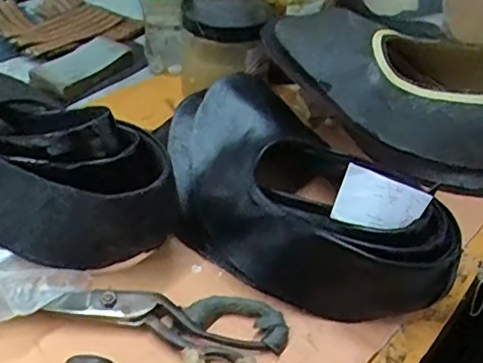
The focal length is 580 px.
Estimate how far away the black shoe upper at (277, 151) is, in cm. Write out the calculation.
Endpoints: (171, 119), (438, 301)
Real span ~ 23.6 cm
Apparent span = sqrt((438 - 171)**2 + (301 - 119)**2) = 323 px
Distance from the camera = focal length * real span / apparent span = 580 * 23.6 / 323 = 42.4 cm
